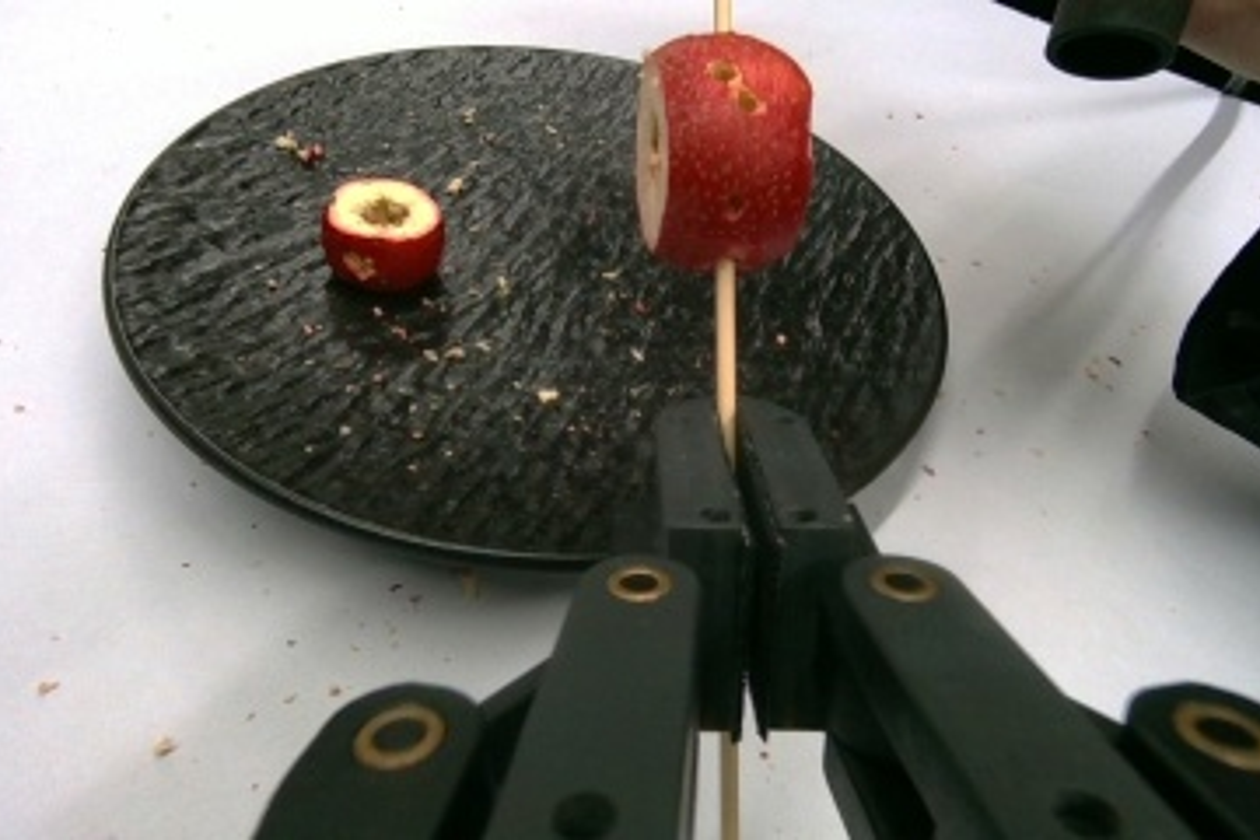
- width across the red fruit slice seen at (x=383, y=218): 0.028 m.
- the red fruit slice seen at (x=383, y=218)–the plate seen at (x=435, y=411) distance: 0.060 m.
- farther from viewpoint the plate vs the red fruit slice seen at (x=383, y=218): The red fruit slice.
